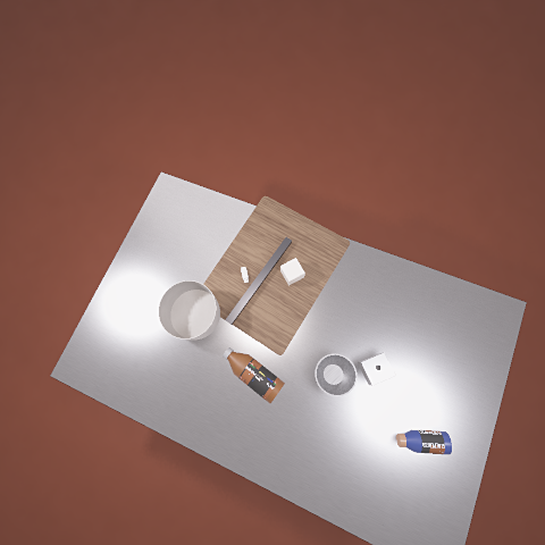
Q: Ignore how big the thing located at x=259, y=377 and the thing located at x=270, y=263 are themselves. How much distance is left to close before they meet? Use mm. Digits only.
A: 61
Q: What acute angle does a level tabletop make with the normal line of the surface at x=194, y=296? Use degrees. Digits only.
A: 89
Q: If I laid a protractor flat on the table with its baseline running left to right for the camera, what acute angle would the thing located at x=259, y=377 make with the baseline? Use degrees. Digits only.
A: 37
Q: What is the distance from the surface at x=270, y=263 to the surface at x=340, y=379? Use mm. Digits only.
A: 351
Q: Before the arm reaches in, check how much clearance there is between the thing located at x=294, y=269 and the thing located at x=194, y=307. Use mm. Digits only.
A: 191
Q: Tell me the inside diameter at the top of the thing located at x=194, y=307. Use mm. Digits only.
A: 147
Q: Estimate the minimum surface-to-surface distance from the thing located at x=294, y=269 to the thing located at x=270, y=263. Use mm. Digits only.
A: 21
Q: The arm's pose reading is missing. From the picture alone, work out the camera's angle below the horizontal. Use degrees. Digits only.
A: 74
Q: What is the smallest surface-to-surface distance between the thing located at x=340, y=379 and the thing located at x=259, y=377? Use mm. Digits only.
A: 75
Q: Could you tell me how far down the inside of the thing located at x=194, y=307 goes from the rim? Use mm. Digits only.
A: 83
